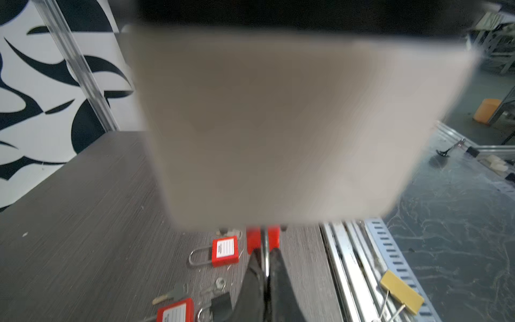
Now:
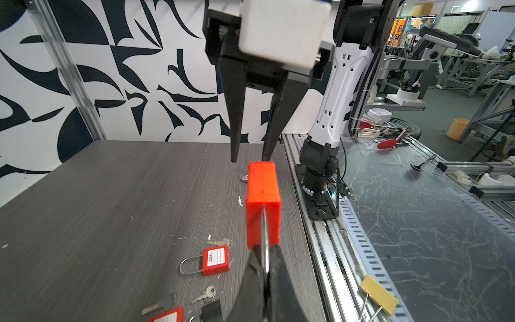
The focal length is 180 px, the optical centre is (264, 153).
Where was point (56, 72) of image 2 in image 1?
[64, 63]
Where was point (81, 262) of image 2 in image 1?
[94, 250]
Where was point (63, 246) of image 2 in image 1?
[78, 235]
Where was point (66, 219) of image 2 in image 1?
[80, 208]
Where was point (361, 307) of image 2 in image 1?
[381, 304]
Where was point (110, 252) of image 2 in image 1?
[122, 241]
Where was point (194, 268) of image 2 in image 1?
[203, 259]
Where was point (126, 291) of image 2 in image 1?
[137, 280]
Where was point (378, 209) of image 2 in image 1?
[399, 199]
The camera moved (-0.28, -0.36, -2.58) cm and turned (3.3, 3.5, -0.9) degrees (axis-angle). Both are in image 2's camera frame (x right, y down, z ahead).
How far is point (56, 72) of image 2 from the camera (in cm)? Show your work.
Same point in image 1: (64, 63)
Lens distortion: small, but non-square pixels can throw off triangulation
Depth ≈ 57.3 cm
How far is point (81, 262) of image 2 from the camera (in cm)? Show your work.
Same point in image 1: (94, 250)
Lens distortion: small, but non-square pixels can throw off triangulation
Depth ≈ 33.4 cm
